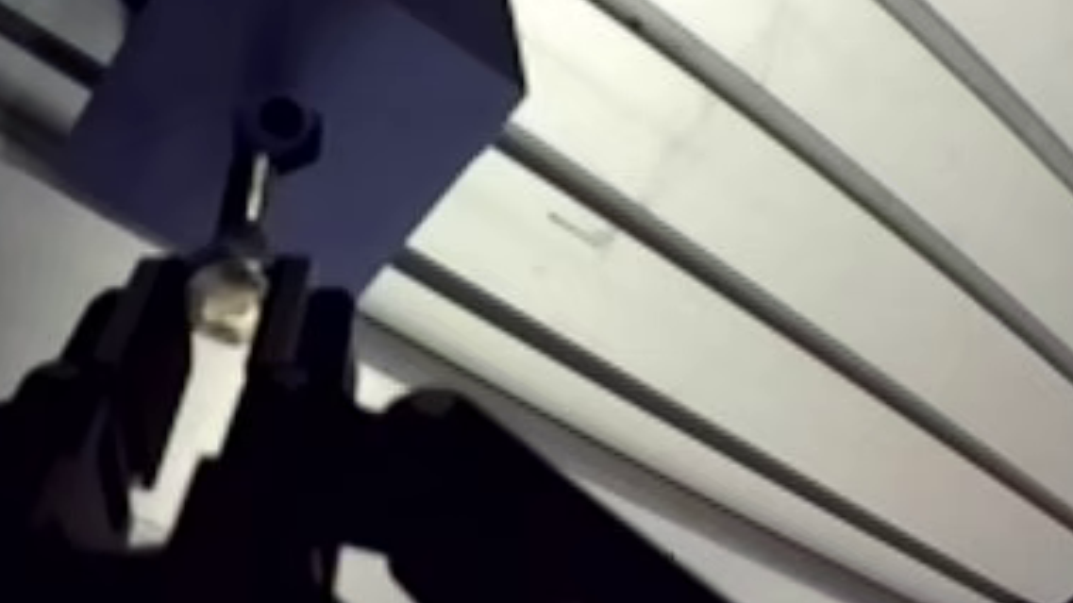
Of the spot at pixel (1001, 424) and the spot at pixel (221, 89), the spot at pixel (221, 89) is higher.
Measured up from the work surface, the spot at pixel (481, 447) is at 17.5 centimetres.
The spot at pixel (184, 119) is 7.1 centimetres above the work surface.
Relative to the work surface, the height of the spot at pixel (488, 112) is 7.0 centimetres.
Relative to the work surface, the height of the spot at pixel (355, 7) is 7.0 centimetres.
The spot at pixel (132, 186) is 7.1 centimetres above the work surface.
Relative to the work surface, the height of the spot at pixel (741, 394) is 0.0 centimetres.
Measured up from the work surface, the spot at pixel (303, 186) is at 7.1 centimetres.
